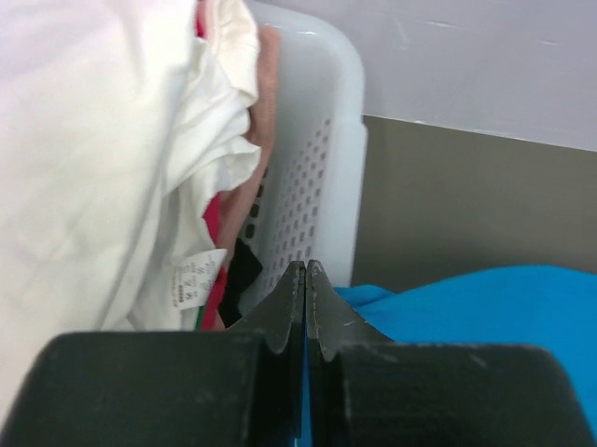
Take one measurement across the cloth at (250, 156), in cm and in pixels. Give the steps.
Real size ≈ 13.3 cm
Opposite edges: (226, 263), (278, 34)
Size in the image = sqrt((278 - 226)^2 + (263 - 34)^2) = 235 px
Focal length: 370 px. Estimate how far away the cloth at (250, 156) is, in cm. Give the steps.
Depth = focal length * real size / size in the image = 370 * 13.3 / 235 = 20.9 cm
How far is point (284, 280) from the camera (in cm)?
12.0
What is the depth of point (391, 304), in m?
0.232
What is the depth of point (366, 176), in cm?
28.9
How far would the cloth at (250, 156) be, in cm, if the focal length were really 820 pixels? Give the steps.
Depth = focal length * real size / size in the image = 820 * 13.3 / 235 = 46.4 cm
